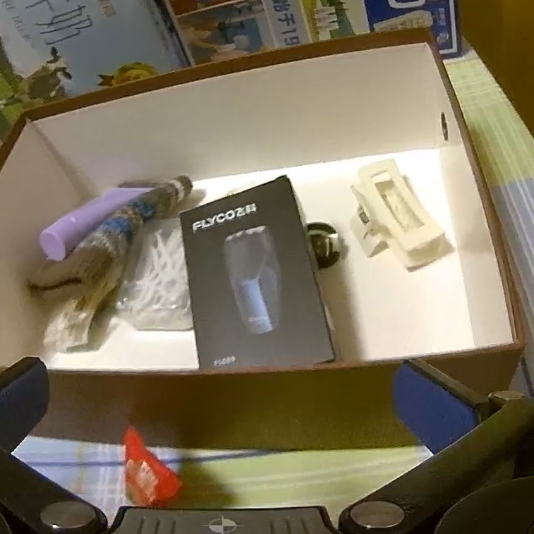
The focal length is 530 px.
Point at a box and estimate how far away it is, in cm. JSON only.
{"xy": [37, 7], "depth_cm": 41.6}
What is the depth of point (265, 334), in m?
0.30
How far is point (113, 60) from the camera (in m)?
0.47
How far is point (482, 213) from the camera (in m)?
0.24
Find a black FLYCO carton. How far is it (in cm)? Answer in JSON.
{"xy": [252, 271], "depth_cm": 31.7}
